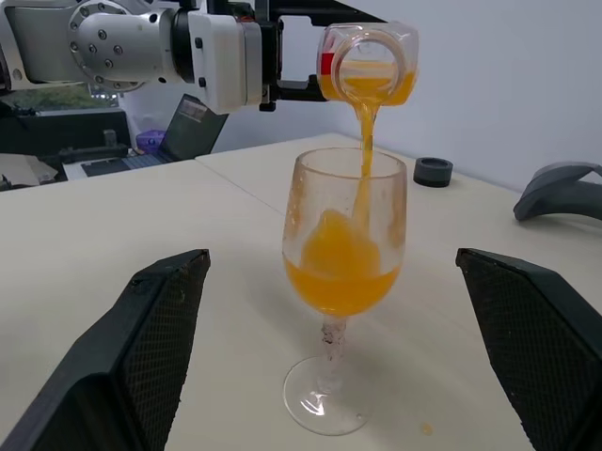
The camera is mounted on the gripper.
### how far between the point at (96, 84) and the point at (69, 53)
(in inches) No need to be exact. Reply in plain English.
About 1 inch.

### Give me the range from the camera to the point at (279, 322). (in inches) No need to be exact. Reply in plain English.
About 13 inches.

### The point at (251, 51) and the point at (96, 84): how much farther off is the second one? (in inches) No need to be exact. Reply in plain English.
The point at (96, 84) sits 2 inches further back.

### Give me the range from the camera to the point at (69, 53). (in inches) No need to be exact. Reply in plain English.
It's about 10 inches away.

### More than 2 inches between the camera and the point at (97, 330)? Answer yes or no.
yes

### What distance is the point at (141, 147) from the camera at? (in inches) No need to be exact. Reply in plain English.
The point at (141, 147) sits about 47 inches away.

